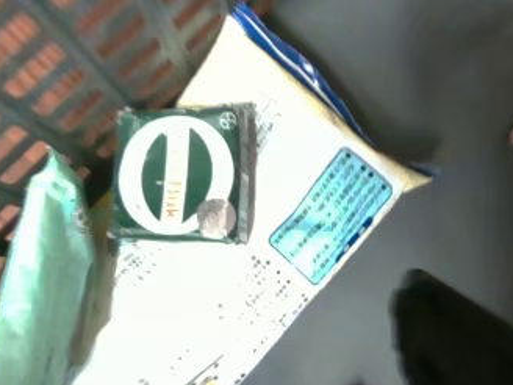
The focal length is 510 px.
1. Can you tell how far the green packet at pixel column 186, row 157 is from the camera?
24.0 centimeters
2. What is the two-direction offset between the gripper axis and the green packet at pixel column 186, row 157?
right 0.1 centimeters and down 4.9 centimeters
